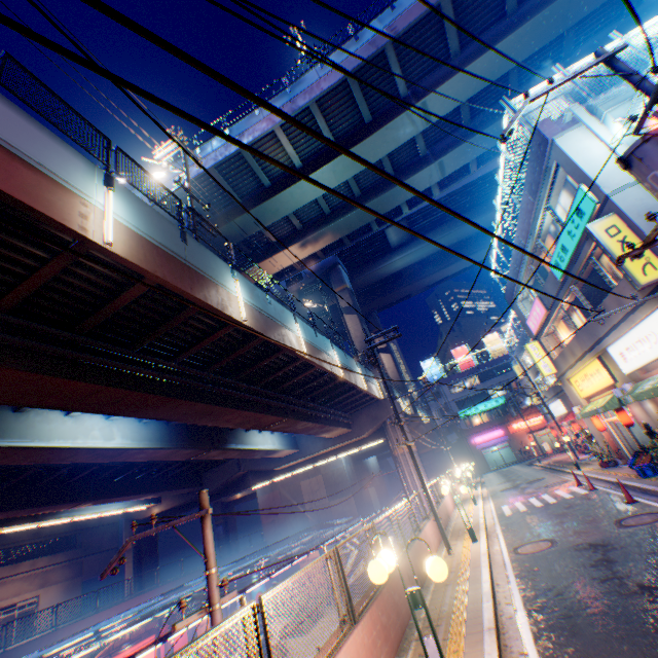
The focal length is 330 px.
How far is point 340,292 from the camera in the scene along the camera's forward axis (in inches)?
1367

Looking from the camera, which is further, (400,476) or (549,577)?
(400,476)

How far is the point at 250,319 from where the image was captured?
40.9 ft

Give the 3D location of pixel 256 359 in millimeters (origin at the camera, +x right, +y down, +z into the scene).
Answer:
(-3327, 1392, 15102)

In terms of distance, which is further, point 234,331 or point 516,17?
point 516,17

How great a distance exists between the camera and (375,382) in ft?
97.0

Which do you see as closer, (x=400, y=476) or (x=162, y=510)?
(x=400, y=476)

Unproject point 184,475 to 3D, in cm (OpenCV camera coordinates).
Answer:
(-1384, 1403, 3152)

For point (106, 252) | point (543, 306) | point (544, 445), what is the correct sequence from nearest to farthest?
1. point (106, 252)
2. point (543, 306)
3. point (544, 445)

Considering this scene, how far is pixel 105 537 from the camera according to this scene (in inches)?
1683

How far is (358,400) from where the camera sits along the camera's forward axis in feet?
89.1

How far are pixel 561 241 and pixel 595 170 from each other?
3710mm

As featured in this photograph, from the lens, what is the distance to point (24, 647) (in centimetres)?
1805

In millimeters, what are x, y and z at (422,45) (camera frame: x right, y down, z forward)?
(5603, -17057, 19812)

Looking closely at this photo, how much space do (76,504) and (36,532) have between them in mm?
22701

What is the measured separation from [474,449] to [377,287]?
103 ft

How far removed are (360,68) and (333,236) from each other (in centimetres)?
1227

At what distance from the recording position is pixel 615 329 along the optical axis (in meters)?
13.3

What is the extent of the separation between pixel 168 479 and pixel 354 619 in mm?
29571

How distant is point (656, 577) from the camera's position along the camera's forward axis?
672 cm

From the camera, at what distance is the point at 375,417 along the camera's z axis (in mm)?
28547

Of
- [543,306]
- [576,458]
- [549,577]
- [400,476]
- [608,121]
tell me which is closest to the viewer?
[549,577]

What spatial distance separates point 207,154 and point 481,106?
2033cm
